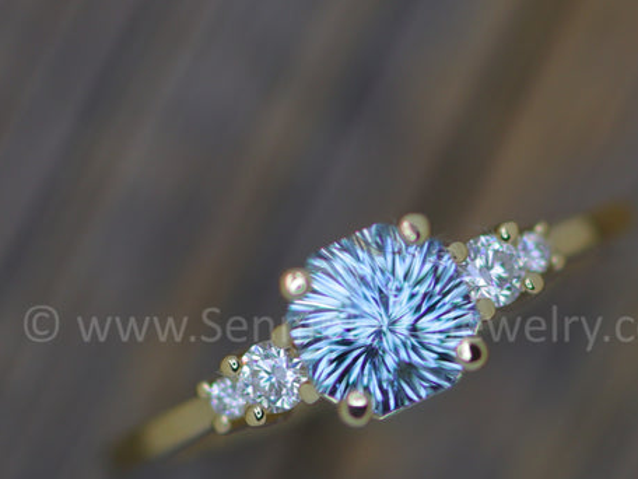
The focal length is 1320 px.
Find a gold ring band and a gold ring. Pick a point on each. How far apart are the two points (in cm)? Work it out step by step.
Gold ring band: pixel (354, 406), depth: about 4.2 cm
Gold ring: pixel (374, 325), depth: about 4.2 cm
Offset across the image: about 0.3 cm
Depth offset = 4.2 - 4.2 = 0.0 cm
Straight-line distance = sqrt(offset across the image^2 + depth offset^2) = sqrt(0.3^2 + 0.0^2) = 0.3 cm
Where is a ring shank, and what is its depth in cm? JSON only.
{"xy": [200, 409], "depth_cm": 4.4}
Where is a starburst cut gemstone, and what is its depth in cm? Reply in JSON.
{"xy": [382, 318], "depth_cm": 4.2}
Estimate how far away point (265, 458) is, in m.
0.048
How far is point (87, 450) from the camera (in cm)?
4.8
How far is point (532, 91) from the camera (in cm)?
4.8
